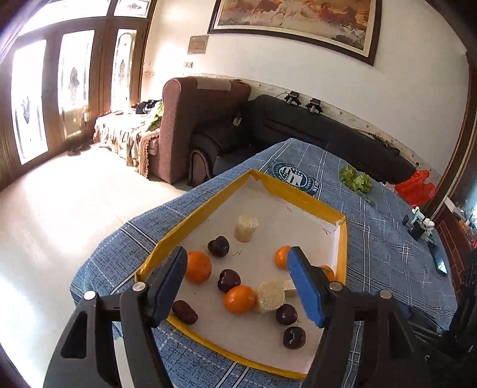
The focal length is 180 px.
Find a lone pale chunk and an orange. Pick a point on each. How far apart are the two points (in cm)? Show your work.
Lone pale chunk: pixel (246, 228), depth ≈ 26.4 cm
Orange: pixel (240, 299), depth ≈ 17.3 cm
Offset in the image plane ≈ 6.4 cm
Depth offset = 26.4 - 17.3 = 9.1 cm
Distance = sqrt(offset in the image plane^2 + depth offset^2) = sqrt(6.4^2 + 9.1^2) = 11.1 cm
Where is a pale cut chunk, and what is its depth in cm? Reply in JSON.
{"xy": [269, 297], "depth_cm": 18.2}
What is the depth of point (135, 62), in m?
2.014
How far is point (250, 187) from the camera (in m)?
0.387
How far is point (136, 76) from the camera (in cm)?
221.6
